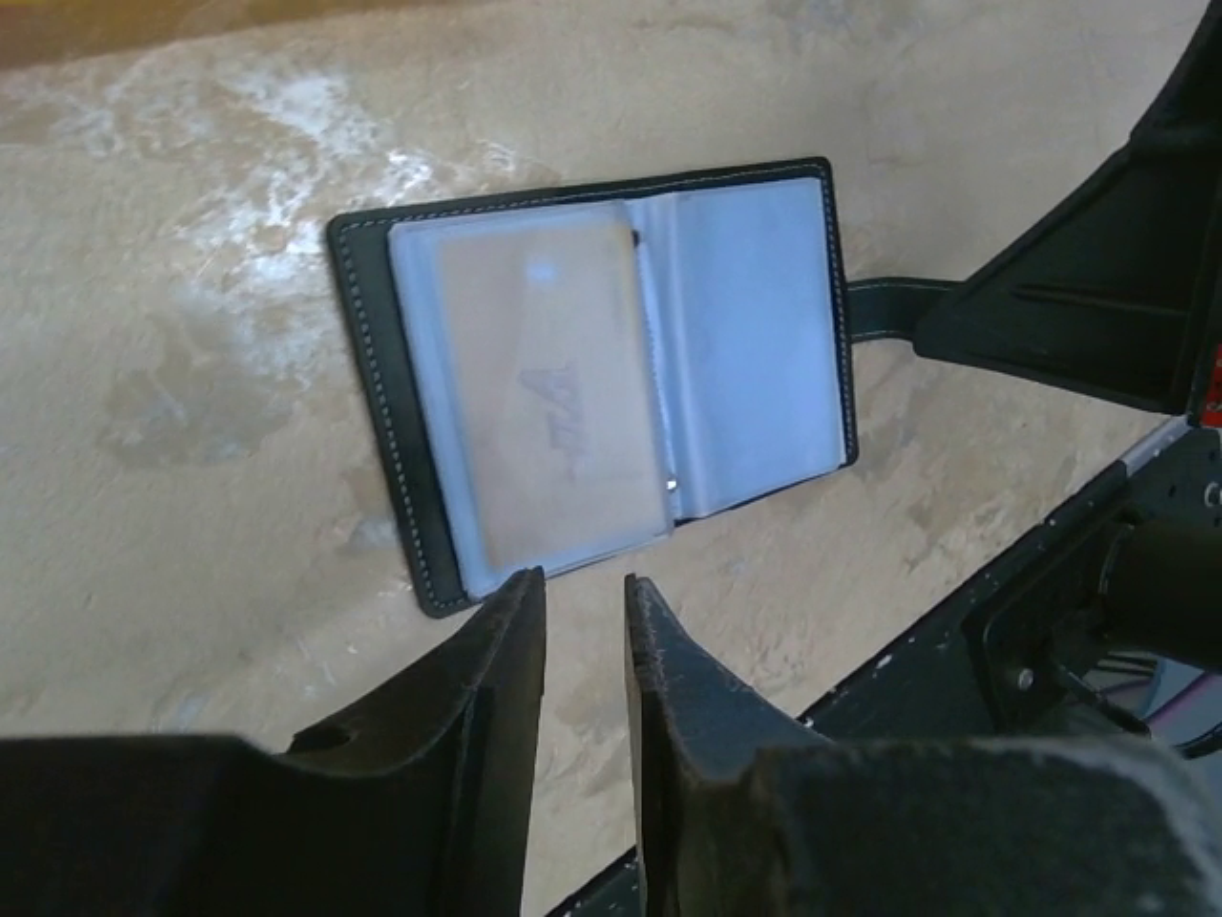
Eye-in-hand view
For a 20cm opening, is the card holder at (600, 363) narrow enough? Yes
